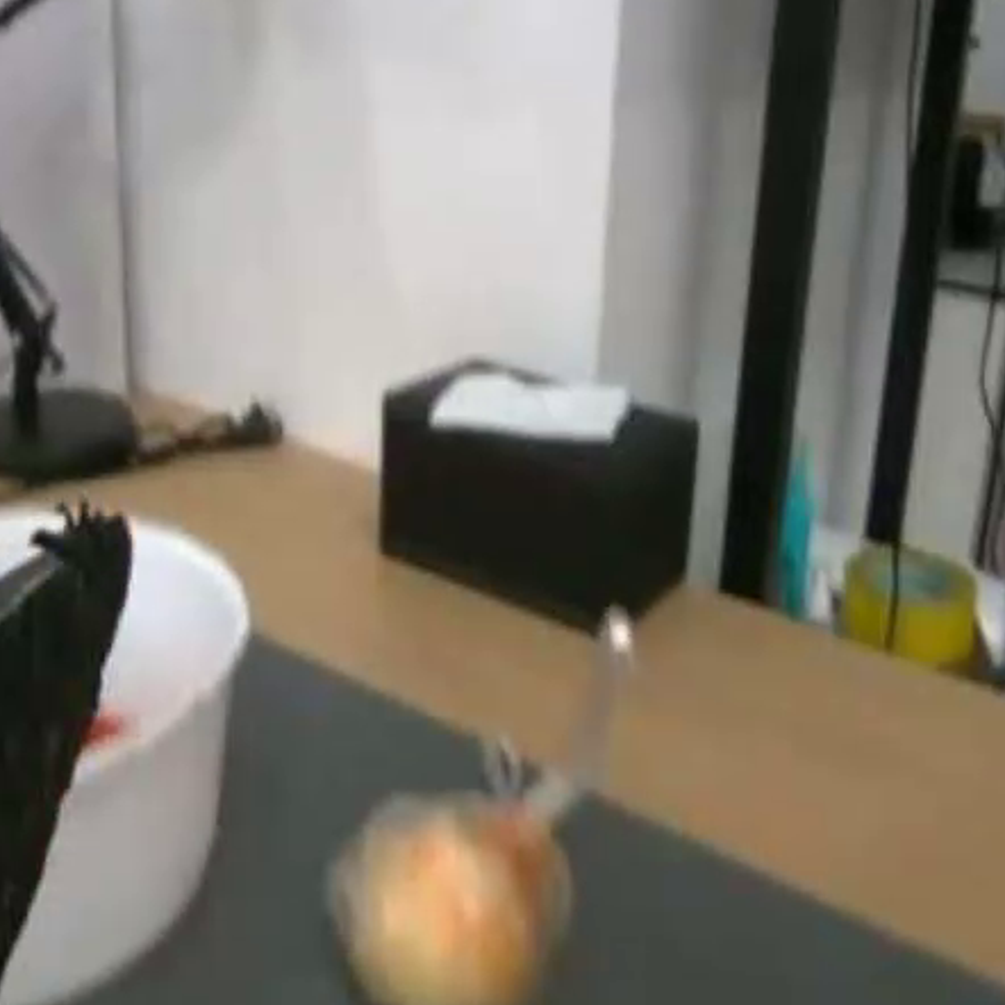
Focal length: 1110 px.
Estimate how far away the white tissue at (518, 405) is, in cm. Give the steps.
True span ≈ 13.2 cm
Edges: (439, 398), (625, 415)
Apparent span = sqrt((625 - 439)^2 + (415 - 398)^2) = 187 px
Depth = focal length * true span / apparent span = 1110 * 13.2 / 187 = 78.4 cm
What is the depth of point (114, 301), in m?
1.087
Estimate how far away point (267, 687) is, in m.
0.663
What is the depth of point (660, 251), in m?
0.921
